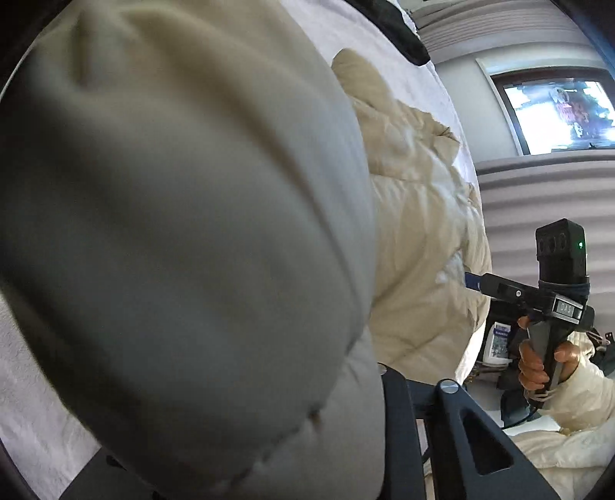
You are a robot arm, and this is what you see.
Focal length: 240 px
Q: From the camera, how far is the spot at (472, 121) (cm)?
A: About 111.5 cm from the camera.
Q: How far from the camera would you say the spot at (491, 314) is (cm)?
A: Depth: 102.5 cm.
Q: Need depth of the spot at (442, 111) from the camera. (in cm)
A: Looks like 56.4 cm.
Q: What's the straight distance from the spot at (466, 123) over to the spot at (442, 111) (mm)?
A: Best guess: 981 mm.
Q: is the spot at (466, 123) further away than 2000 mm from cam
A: Nope.
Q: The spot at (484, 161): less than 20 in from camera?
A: Nope.
